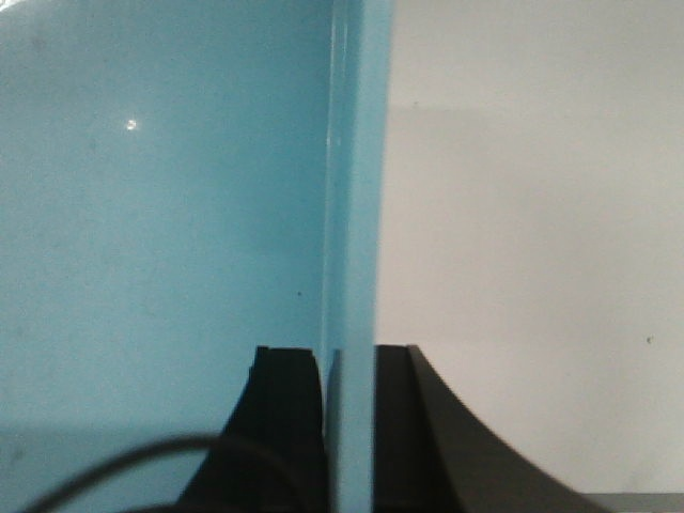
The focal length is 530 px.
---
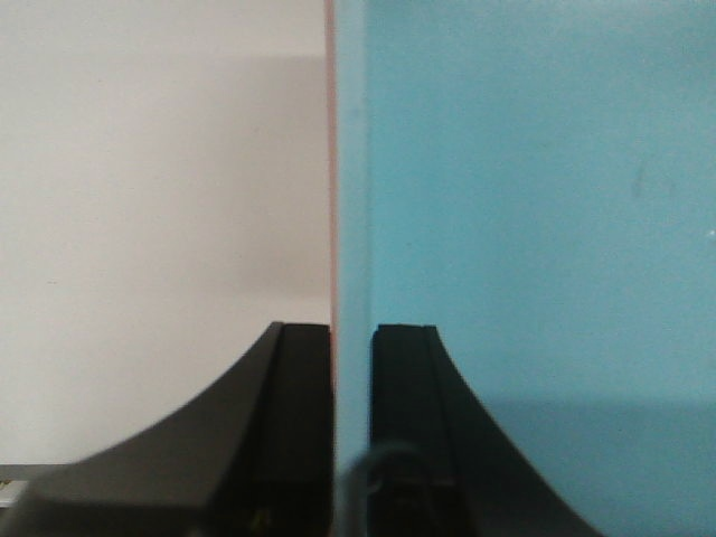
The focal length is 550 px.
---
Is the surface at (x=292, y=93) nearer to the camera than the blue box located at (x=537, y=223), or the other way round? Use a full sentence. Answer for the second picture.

Between the blue box located at (x=537, y=223) and the surface at (x=292, y=93), the one closer to the camera is the blue box located at (x=537, y=223).

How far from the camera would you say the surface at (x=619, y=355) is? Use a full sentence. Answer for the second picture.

The depth of the surface at (x=619, y=355) is 19.0 centimeters.

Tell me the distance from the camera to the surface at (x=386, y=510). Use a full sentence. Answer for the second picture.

The estimated depth of the surface at (x=386, y=510) from the camera is 6.8 centimeters.

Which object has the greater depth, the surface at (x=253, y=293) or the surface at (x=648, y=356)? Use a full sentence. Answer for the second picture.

Of the pair the surface at (x=253, y=293) and the surface at (x=648, y=356), the one farther out is the surface at (x=253, y=293).

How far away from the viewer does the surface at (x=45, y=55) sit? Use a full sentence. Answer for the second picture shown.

Measured from the camera, the surface at (x=45, y=55) is 27.0 centimeters away.

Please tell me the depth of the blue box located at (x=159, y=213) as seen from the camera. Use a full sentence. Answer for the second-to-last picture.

The camera's distance to the blue box located at (x=159, y=213) comes out to 18.5 centimeters.

